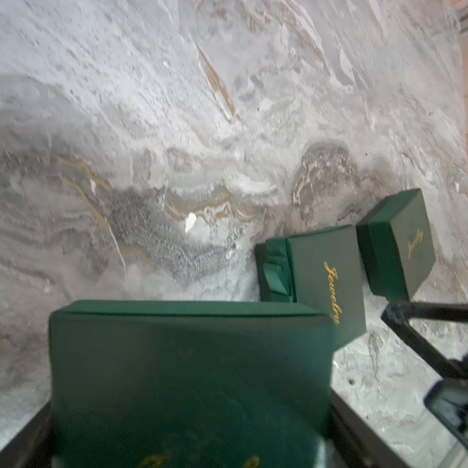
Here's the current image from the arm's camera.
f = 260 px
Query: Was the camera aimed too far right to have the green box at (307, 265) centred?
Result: no
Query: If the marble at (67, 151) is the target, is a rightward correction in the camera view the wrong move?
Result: yes
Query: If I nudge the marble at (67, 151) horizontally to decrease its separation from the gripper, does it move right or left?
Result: right
